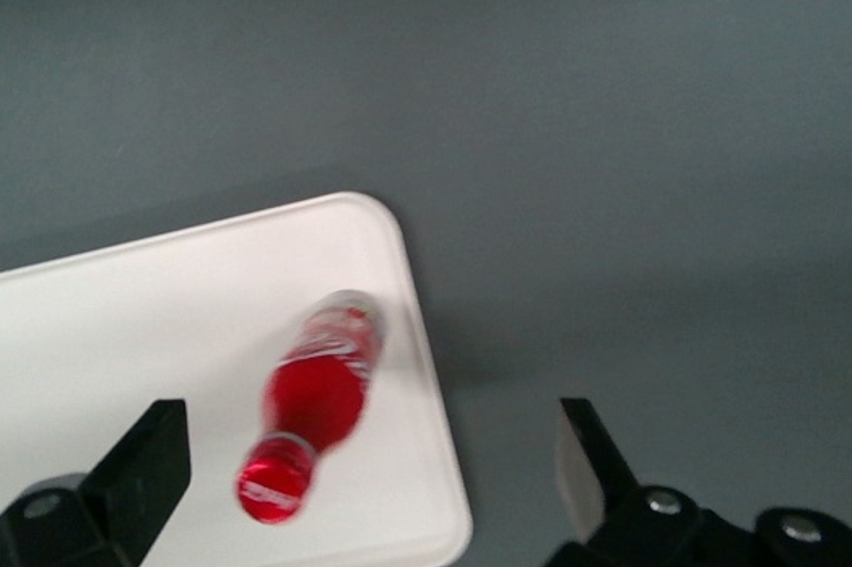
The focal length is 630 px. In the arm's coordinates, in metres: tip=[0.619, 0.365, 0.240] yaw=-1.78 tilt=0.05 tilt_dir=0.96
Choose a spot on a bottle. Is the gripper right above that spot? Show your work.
Bottle: at (316, 403)
Where the gripper would land: (412, 236)
Error right in the image ≈ -0.037 m
Error up in the image ≈ -0.049 m
Image right, in the arm's axes = (cos(yaw), sin(yaw)) = (cos(-1.78), sin(-1.78)) = (-0.208, -0.978)
Image up, in the arm's axes = (-sin(yaw), cos(yaw)) = (0.978, -0.208)
Move = error right · image right + error up · image up = -0.037 · (-0.208, -0.978) + (-0.049) · (0.978, -0.208) = (-0.040, 0.046) m
New position = tip + move = (0.619, 0.365) + (-0.040, 0.046) = (0.579, 0.411) m
Distance to move = √((-0.040)² + 0.046²) = 0.061 m
Lined up (within 0.02 m)? 0.061 ≥ 0.02, so no
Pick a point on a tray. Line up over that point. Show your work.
Tray: at (73, 359)
Where the gripper would land: (412, 236)
Error right in the image ≈ -0.232 m
Error up in the image ≈ -0.082 m
Image right, in the arm's axes = (cos(yaw), sin(yaw)) = (cos(-1.78), sin(-1.78)) = (-0.208, -0.978)
Image up, in the arm's axes = (-sin(yaw), cos(yaw)) = (0.978, -0.208)
Move = error right · image right + error up · image up = -0.232 · (-0.208, -0.978) + (-0.082) · (0.978, -0.208) = (-0.032, 0.244) m
New position = tip + move = (0.619, 0.365) + (-0.032, 0.244) = (0.587, 0.609) m
Distance to move = √((-0.032)² + 0.244²) = 0.246 m
Lined up before the move (within 0.02 m)? 0.246 ≥ 0.02, so no
